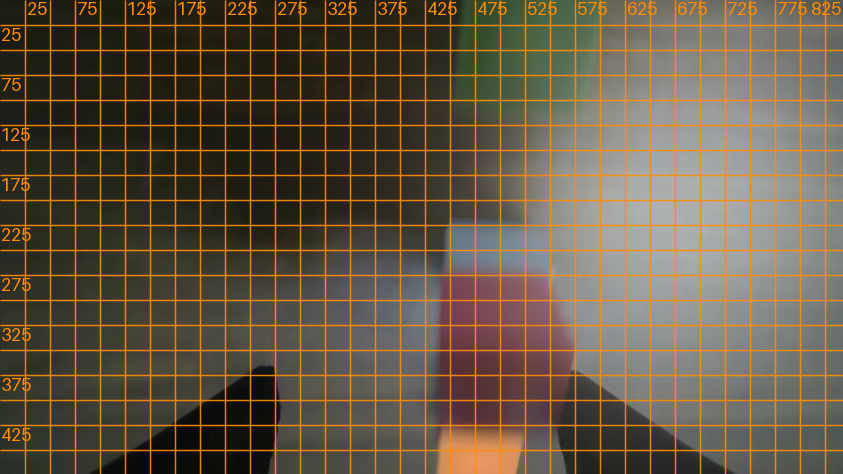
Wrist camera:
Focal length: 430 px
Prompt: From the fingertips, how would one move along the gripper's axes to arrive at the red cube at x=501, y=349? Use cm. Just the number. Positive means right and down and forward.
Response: (+1.7, -2.2, -0.8)

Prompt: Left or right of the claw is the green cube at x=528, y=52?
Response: right

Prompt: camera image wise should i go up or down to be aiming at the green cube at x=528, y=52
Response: up

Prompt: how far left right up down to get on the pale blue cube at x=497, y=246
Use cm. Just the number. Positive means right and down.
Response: (+2.0, -2.2)

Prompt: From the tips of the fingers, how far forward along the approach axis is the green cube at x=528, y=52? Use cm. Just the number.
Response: 1.9

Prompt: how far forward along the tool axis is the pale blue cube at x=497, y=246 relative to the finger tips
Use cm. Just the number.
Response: 3.1

